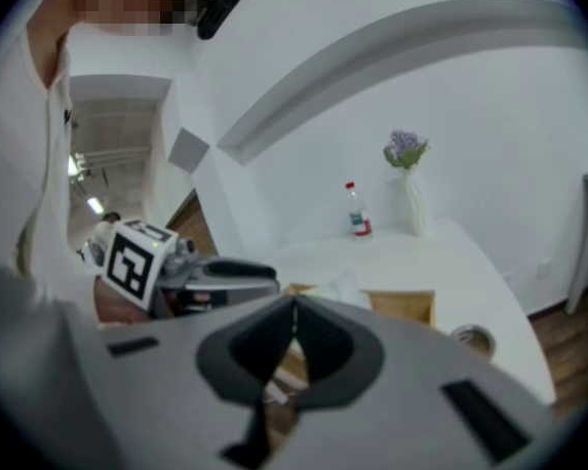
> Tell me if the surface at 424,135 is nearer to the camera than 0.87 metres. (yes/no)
yes
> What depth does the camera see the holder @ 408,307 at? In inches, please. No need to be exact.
roughly 6 inches
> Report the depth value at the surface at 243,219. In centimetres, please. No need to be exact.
roughly 88 centimetres
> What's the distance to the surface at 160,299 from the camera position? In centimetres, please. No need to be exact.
roughly 12 centimetres
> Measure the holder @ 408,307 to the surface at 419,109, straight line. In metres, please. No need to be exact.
roughly 0.66 metres
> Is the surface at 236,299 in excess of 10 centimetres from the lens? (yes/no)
yes
